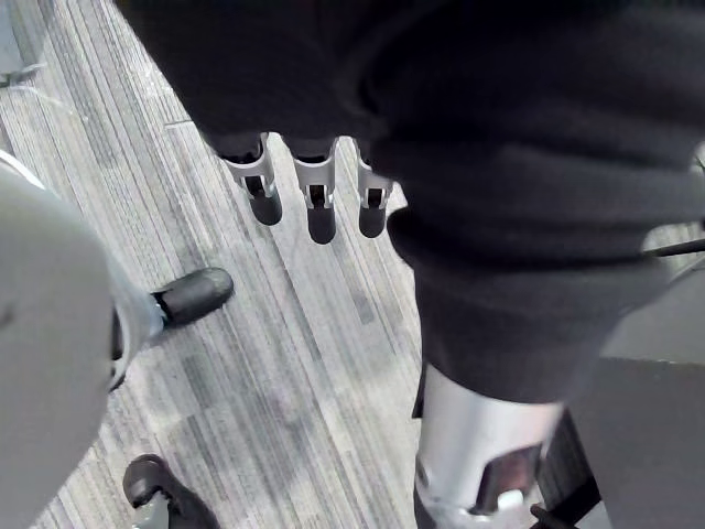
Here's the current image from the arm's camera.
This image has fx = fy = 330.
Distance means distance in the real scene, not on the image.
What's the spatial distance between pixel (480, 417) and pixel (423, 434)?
0.024 m
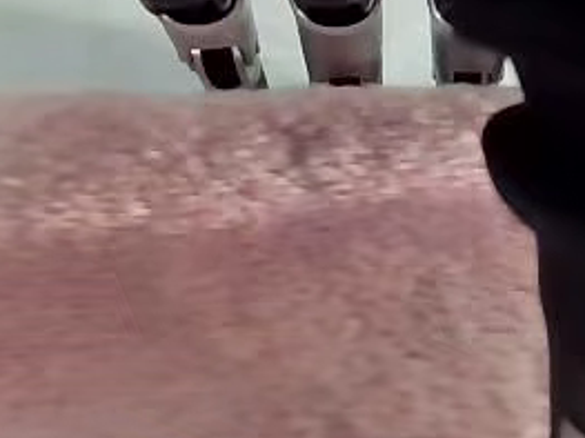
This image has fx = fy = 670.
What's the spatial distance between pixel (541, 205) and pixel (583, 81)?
0.012 m
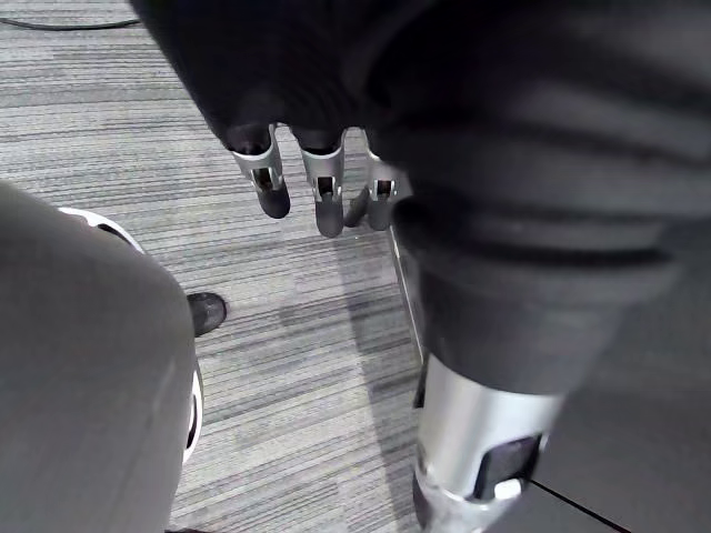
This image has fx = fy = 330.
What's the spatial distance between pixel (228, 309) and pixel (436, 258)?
0.549 m
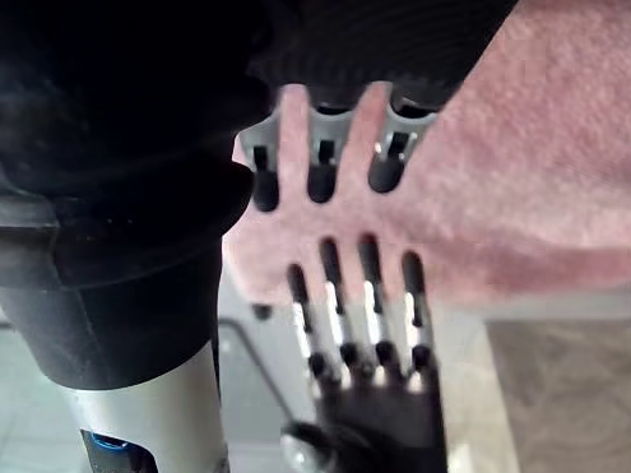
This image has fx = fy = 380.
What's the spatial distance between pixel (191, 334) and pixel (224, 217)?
0.028 m
